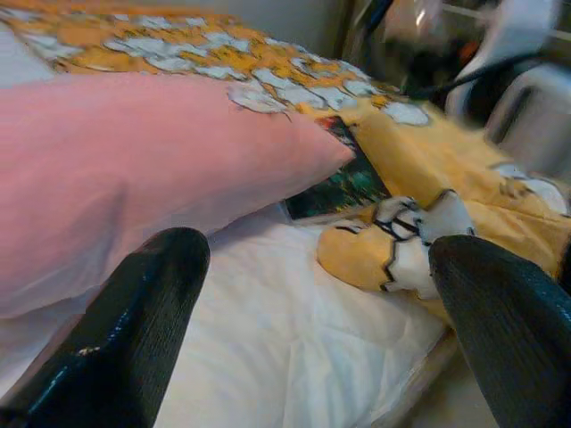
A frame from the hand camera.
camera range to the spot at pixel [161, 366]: 7.5 centimeters
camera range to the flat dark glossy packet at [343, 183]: 50.4 centimeters
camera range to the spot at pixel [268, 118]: 39.0 centimeters
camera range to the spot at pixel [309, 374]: 32.4 centimeters
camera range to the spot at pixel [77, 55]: 74.6 centimeters
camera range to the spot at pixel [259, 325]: 33.4 centimeters
